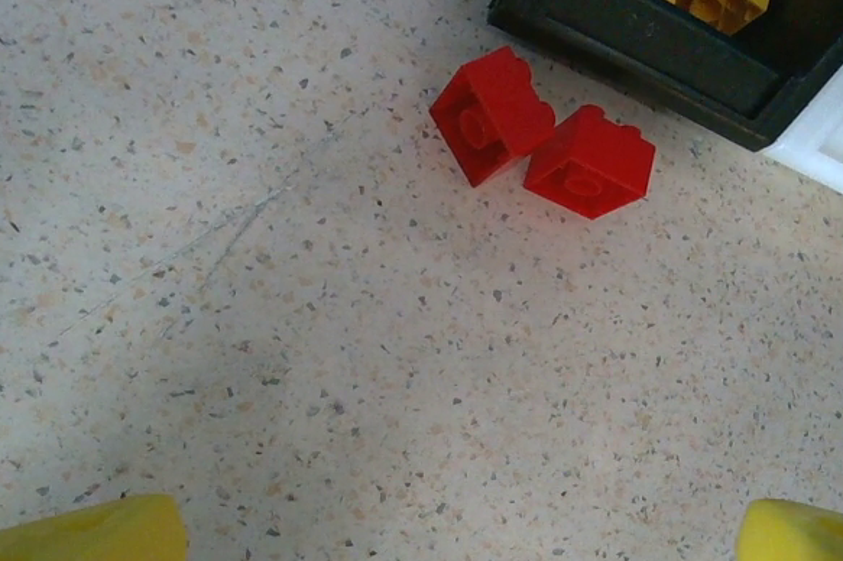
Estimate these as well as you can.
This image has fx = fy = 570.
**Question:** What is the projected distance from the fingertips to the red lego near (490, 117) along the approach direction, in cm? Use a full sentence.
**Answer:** Looking down the gripper's axis, the fingertips are behind the red lego near (490, 117) by 11.2 centimeters.

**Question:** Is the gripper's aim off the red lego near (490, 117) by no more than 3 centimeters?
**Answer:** no

